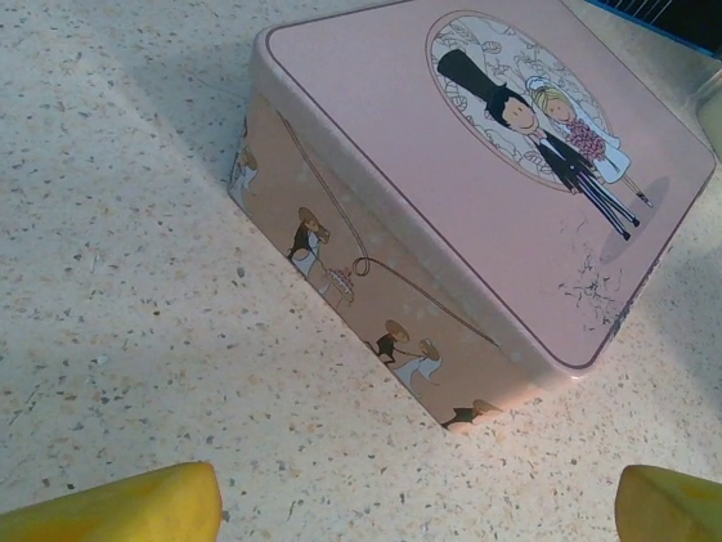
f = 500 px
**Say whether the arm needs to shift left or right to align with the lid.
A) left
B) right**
B

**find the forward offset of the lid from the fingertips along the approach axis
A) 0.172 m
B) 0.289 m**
A

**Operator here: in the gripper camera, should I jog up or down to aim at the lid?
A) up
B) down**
A

